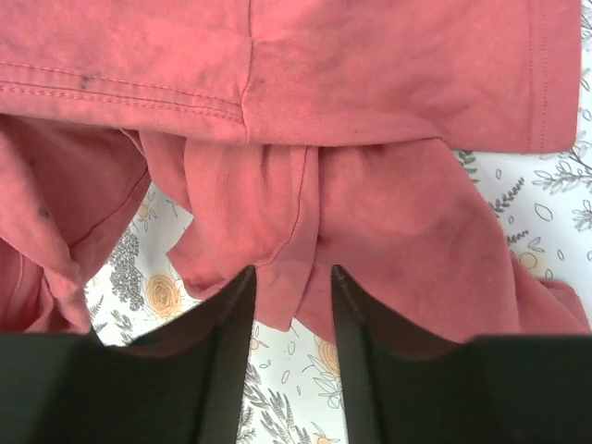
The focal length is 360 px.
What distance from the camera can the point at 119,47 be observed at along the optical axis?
133 mm

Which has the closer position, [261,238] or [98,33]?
[98,33]

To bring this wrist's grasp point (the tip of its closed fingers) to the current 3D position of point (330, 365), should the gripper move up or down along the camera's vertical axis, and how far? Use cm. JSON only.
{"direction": "down", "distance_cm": 7.9}

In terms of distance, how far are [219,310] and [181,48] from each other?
0.10 m

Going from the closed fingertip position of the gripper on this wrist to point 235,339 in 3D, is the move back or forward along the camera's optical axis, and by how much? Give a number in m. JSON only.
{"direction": "back", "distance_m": 0.052}

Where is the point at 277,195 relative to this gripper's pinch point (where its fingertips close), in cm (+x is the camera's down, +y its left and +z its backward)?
(-3.4, 0.8, -3.2)

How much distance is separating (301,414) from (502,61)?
0.864 feet

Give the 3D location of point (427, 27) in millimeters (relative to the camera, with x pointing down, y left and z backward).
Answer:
(-109, -72, -196)

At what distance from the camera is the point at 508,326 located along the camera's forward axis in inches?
6.60

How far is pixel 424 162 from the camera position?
0.19 m

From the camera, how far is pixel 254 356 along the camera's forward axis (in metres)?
0.28

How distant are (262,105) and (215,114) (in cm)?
2.1

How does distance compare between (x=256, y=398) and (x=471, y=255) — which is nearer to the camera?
(x=471, y=255)

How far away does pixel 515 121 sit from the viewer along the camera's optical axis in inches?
7.43

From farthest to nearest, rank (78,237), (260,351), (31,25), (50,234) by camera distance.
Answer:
1. (260,351)
2. (78,237)
3. (50,234)
4. (31,25)

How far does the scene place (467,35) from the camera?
19.3 centimetres

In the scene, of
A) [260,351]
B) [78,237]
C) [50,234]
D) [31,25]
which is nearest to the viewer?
[31,25]

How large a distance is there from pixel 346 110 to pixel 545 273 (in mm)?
136

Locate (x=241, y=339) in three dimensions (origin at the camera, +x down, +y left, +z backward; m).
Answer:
(0.034, 0.016, -0.108)

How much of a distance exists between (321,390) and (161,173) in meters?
0.18

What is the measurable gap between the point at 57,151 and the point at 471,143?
211 millimetres

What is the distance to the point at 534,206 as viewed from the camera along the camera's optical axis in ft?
0.62

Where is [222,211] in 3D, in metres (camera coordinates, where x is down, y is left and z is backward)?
(-0.007, 0.037, -0.183)

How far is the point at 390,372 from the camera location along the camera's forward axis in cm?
5.5

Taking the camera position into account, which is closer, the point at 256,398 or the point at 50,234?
the point at 50,234

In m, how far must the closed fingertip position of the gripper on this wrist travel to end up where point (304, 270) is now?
0.04

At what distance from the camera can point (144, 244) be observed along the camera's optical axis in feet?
1.06
